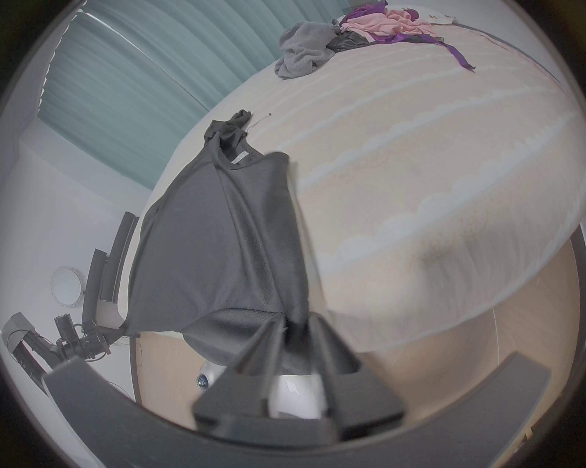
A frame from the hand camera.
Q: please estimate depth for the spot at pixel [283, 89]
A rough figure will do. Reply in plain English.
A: Roughly 28 cm.
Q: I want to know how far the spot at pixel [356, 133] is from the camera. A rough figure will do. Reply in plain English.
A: The depth is 13 cm.
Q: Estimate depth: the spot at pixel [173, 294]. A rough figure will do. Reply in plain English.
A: The camera is 22 cm from the spot at pixel [173, 294].
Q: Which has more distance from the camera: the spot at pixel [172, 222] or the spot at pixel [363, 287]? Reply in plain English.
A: The spot at pixel [172, 222] is the farther one.
